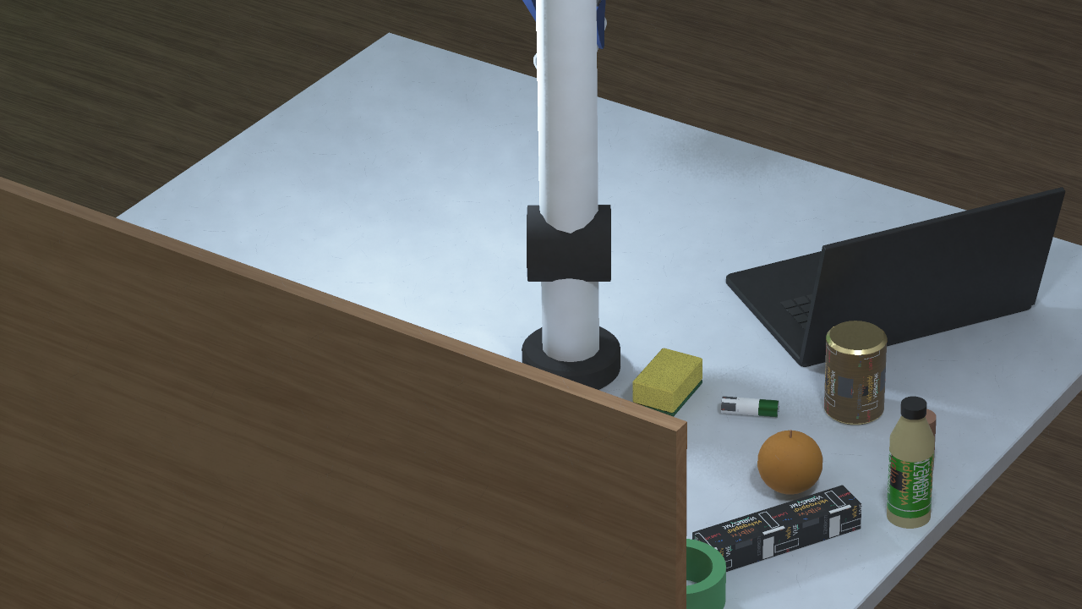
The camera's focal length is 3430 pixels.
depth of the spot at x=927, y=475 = 4.0 m
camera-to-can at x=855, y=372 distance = 4.2 m
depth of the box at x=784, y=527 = 4.0 m
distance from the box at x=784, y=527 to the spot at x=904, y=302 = 0.5 m
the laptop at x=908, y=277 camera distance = 4.3 m
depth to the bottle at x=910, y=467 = 4.0 m
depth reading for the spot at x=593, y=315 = 4.3 m
